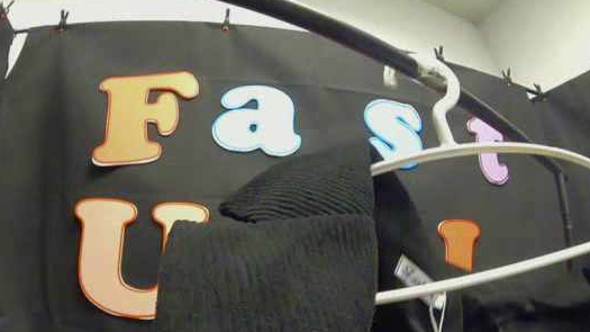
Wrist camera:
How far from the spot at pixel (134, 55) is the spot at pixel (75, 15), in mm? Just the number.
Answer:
395
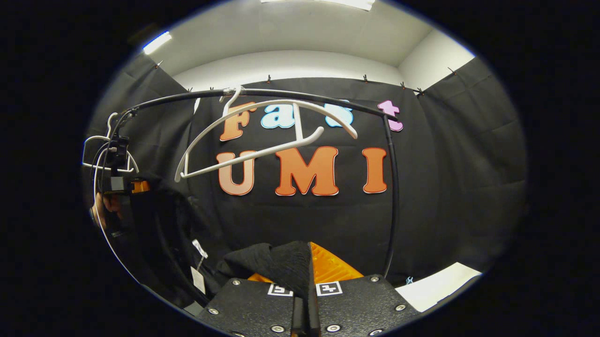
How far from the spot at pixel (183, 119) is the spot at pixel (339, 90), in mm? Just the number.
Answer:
1242
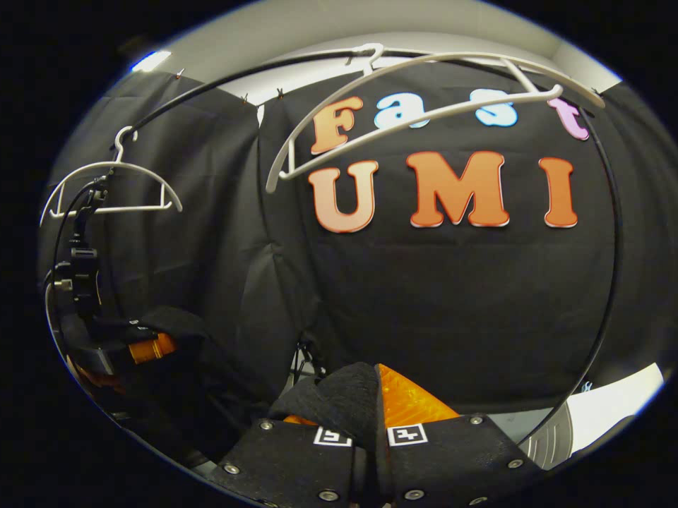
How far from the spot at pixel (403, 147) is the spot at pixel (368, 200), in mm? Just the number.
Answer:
284
